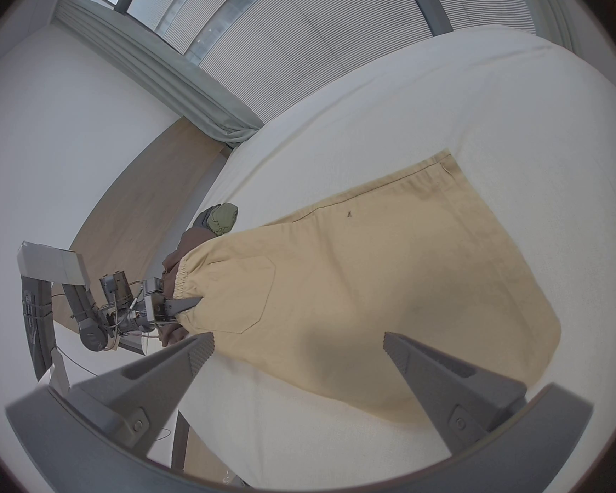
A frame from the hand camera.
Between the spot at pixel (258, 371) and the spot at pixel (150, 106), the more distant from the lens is the spot at pixel (150, 106).
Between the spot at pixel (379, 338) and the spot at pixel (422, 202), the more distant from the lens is the spot at pixel (422, 202).
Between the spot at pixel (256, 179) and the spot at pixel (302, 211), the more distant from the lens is the spot at pixel (256, 179).
